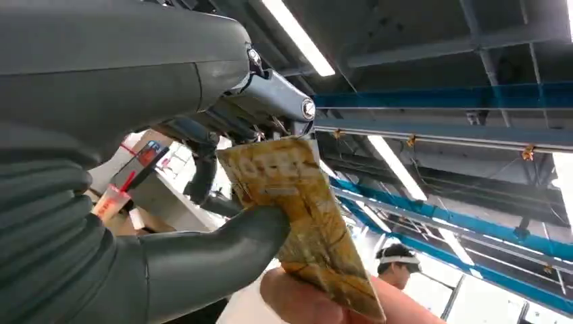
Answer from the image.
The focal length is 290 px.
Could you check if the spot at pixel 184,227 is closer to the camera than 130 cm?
yep
